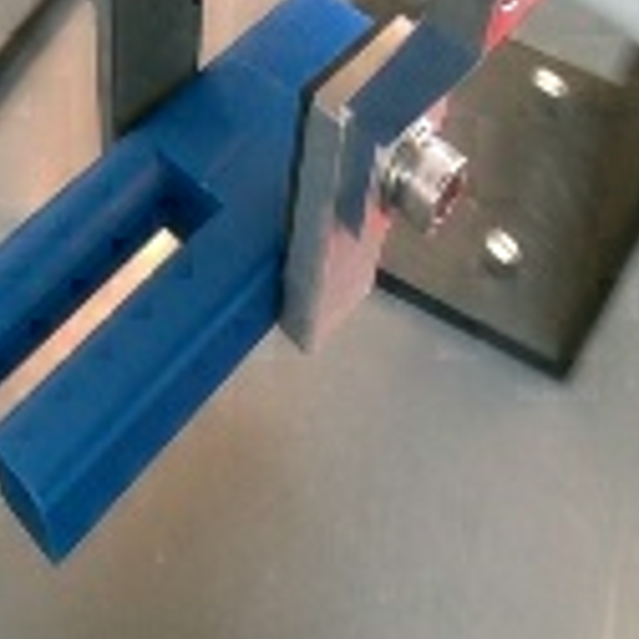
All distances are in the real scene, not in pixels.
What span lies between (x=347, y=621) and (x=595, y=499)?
0.279 feet

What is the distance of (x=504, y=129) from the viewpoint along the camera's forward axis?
1.056 feet

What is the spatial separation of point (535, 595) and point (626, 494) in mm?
43

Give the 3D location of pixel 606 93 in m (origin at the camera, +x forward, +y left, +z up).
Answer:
(0.340, -0.111, 0.066)

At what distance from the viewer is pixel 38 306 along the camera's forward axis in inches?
5.28

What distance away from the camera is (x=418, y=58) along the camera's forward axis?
122mm

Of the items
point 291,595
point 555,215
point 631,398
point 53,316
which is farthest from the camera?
point 555,215

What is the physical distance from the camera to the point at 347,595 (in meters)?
0.225

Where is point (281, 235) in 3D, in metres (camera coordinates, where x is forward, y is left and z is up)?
(0.141, 0.007, 0.011)

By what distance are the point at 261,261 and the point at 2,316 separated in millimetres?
45

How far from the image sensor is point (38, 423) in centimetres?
11.7

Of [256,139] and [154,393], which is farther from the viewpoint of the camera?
[256,139]

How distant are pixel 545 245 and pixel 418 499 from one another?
0.299 feet

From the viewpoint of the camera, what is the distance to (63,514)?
114 mm

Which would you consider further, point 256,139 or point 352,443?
point 352,443

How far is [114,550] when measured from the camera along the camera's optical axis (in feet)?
0.713

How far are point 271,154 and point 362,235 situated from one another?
0.028 m

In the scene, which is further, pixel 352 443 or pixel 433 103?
pixel 352 443

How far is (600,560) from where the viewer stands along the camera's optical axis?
0.246 metres

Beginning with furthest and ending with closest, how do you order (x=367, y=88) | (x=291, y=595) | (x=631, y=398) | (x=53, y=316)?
(x=631, y=398) → (x=291, y=595) → (x=53, y=316) → (x=367, y=88)

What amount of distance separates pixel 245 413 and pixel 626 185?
0.122 m

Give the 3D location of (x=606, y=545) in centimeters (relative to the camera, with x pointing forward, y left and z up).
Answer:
(24.9, -8.3, -5.0)

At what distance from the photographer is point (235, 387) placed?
0.252 metres
